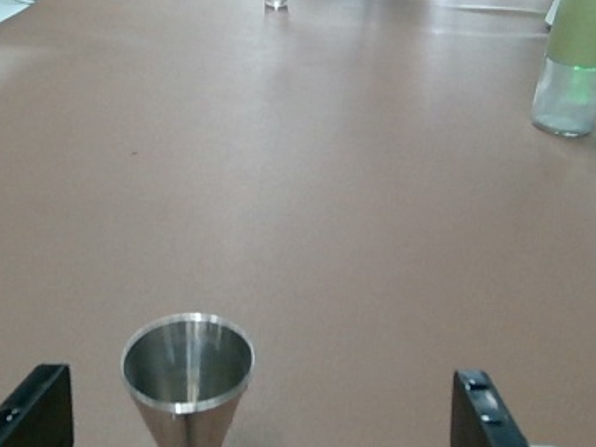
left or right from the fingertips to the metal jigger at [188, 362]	Left.
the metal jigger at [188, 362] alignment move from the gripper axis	0.034 meters to the left / 0.023 meters down.
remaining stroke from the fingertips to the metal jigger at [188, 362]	0.083 meters.
